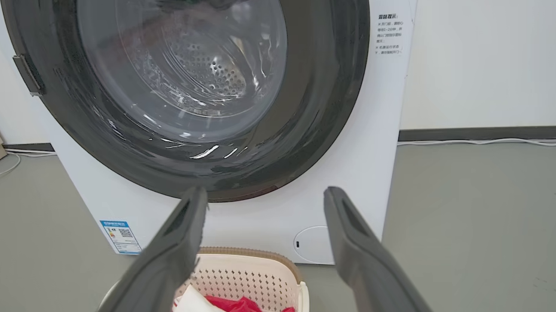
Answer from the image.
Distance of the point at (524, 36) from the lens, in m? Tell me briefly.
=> Measured from the camera, the point at (524, 36) is 0.715m away.
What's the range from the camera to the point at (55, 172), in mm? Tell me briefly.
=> The point at (55, 172) lies at roughly 1009mm from the camera.
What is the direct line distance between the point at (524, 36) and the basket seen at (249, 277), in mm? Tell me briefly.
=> Measured point to point, the point at (524, 36) and the basket seen at (249, 277) are 845mm apart.
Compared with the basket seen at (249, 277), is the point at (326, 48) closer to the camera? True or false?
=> true
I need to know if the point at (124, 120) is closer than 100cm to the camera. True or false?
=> true
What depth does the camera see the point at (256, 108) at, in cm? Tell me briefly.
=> In this image, the depth of the point at (256, 108) is roughly 42.7cm.
